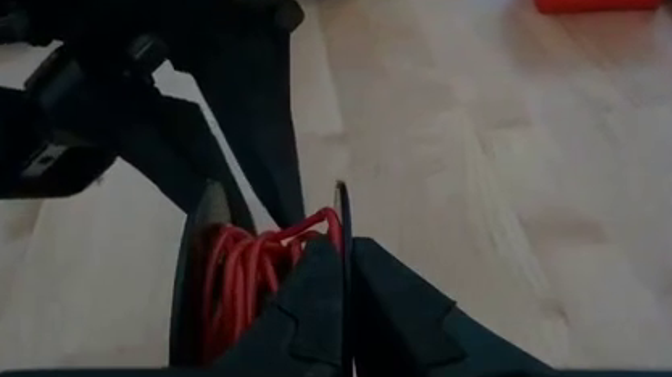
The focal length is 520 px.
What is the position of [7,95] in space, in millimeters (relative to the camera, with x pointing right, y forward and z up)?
(-117, 175, 33)

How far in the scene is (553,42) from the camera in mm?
422

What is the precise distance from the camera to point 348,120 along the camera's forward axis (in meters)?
0.377

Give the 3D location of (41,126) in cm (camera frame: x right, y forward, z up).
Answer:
(-10.5, 17.7, 2.2)

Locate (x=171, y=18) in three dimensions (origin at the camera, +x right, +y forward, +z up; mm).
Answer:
(-49, 151, 51)

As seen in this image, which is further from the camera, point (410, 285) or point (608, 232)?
point (608, 232)

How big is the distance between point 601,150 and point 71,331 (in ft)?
1.083

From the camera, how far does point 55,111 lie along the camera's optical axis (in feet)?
0.526

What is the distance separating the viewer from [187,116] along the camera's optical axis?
17.7 centimetres

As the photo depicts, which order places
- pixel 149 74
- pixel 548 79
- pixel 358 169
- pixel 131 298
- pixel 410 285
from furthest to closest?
pixel 548 79, pixel 358 169, pixel 131 298, pixel 149 74, pixel 410 285

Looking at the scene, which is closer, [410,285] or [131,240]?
[410,285]

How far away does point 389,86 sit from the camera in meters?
0.401

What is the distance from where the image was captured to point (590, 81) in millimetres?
384

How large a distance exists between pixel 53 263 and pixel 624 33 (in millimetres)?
448

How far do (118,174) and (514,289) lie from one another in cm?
26.5

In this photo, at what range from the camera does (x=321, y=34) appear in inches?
18.19

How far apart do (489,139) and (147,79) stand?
9.52 inches

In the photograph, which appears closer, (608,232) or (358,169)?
(608,232)

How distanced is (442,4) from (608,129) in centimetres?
20.1

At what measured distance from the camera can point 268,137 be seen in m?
0.153

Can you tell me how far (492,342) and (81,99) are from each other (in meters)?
0.144

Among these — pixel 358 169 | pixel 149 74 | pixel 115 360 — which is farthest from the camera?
pixel 358 169

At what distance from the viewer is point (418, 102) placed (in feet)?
1.264
